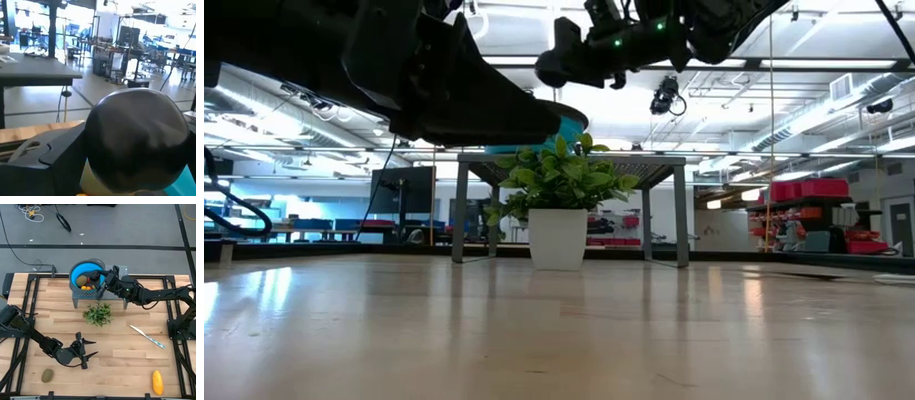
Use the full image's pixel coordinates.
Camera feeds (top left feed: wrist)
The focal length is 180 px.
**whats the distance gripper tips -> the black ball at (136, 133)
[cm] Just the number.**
2.9

